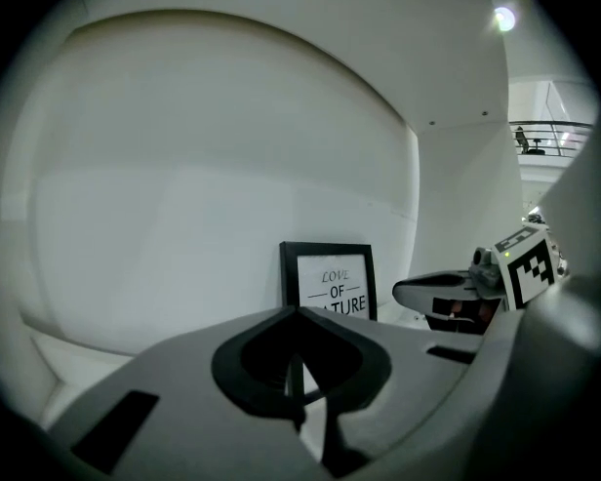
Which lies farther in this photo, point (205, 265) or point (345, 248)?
point (345, 248)

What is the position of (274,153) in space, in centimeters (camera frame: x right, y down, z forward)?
(-2.7, -9.3, 14.2)

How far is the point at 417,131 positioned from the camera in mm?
268

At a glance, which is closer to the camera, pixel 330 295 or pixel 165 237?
pixel 165 237

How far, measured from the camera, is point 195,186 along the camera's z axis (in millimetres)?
112

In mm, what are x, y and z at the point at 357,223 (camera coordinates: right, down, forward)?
(87, -25, 216)

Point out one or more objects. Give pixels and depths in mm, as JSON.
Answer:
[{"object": "pale curved wall", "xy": [199, 183], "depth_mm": 113}]

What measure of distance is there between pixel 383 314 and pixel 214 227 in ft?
1.104

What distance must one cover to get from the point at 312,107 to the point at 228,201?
0.162 m

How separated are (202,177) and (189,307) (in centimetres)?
12.6

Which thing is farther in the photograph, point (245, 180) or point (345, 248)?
point (345, 248)

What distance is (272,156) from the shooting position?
0.465 feet

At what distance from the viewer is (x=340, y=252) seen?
0.631ft

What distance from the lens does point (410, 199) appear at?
301 mm

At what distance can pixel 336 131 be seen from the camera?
17.5 cm

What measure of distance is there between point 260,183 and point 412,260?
38.5cm

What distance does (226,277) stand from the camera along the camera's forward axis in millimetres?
134

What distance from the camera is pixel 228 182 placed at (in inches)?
4.94
